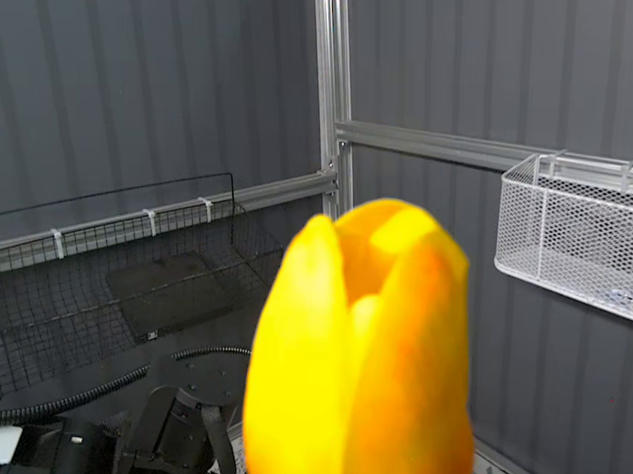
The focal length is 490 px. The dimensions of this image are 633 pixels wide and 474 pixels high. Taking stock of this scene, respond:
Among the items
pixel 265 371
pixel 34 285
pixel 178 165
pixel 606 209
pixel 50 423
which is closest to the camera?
pixel 265 371

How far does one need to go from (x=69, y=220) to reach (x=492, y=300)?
62.3 centimetres

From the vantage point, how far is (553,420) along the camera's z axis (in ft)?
2.27

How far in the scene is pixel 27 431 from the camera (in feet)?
1.21

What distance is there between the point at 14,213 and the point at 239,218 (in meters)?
0.32

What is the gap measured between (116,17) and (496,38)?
52.2 centimetres

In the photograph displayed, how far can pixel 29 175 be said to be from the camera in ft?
2.19

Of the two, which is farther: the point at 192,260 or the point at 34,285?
the point at 192,260

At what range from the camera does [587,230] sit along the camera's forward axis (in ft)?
1.66

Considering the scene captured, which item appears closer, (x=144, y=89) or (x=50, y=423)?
(x=50, y=423)

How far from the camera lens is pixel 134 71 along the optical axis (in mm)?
712

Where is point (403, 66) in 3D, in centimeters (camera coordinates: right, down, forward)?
(14.4, -26.2, 77.5)

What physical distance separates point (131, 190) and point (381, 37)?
0.46 metres

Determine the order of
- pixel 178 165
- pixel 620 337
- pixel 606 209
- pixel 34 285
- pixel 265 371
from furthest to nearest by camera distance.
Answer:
pixel 178 165 > pixel 34 285 > pixel 620 337 > pixel 606 209 > pixel 265 371

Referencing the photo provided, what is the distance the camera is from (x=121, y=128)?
72.0cm

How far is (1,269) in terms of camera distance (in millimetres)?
655

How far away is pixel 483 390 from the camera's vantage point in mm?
786

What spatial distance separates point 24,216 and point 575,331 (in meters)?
0.75

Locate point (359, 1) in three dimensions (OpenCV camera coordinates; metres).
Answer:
(0.077, -0.386, 0.828)

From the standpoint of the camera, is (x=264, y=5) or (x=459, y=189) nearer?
(x=459, y=189)

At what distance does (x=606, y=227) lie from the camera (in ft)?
1.61

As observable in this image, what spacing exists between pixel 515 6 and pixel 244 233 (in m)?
0.54

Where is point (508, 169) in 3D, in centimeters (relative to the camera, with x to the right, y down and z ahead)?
(26.7, -8.9, 65.0)
